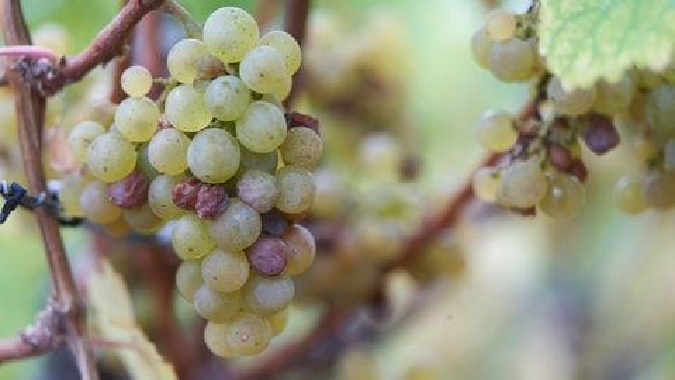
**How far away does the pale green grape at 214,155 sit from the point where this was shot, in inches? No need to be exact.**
15 inches

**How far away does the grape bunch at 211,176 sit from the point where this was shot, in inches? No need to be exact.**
15 inches

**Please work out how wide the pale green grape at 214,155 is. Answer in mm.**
14 millimetres

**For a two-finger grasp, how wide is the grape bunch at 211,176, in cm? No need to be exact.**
7 centimetres

